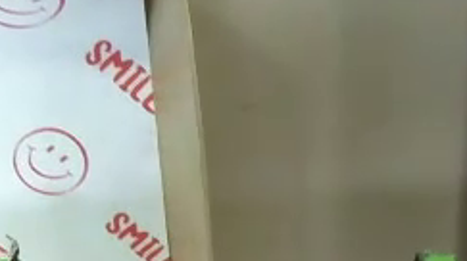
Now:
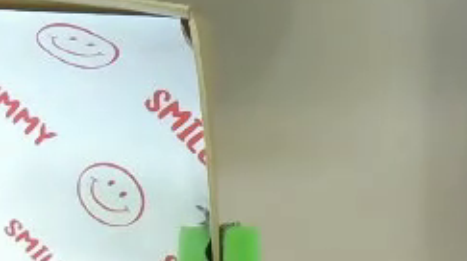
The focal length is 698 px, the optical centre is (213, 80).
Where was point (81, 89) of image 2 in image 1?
moved
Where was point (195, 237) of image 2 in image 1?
moved
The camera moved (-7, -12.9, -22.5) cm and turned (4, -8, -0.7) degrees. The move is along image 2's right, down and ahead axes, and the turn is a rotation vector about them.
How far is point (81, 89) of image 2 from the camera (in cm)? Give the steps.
In image 1: it moved, so can't triangulate
Estimated depth ≈ 14.4 cm
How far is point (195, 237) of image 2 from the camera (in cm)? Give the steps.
In image 1: it moved, so can't triangulate
Estimated depth ≈ 13.5 cm
